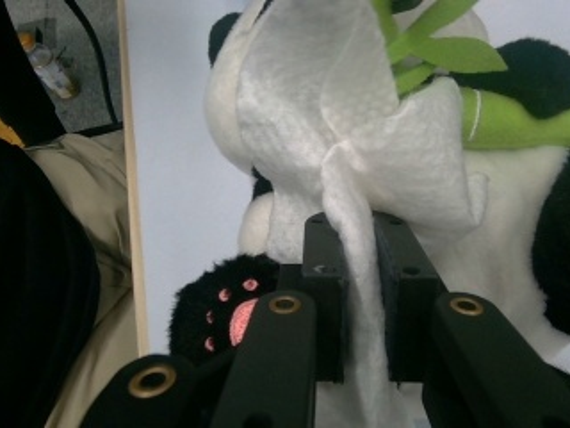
- Which lies at a shorter distance from the camera: point column 351, row 348 or point column 81, row 191?
- point column 351, row 348
- Say the depth of the wipe at column 355, row 150.
- I'd estimate 0.089 m.
- depth of point column 481, row 263
- 0.097 m from the camera.
- depth from camera for point column 77, row 193
- Looks like 0.367 m.
- What's the distance to point column 451, row 270 from the camera position?
- 0.096 m or so.
- I want to know how far point column 433, row 362 is from the camera.
- Its depth is about 0.070 m.
- Quick check: how far is point column 433, row 362 from the wipe at column 355, row 150?
- Approximately 0.048 m.
